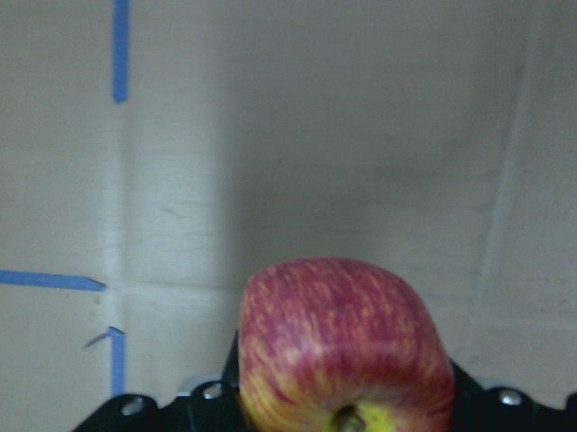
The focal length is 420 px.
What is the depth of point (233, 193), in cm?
25.5
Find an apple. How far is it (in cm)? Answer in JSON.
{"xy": [341, 353], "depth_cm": 10.2}
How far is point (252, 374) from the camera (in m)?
0.108
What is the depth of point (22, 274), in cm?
26.6
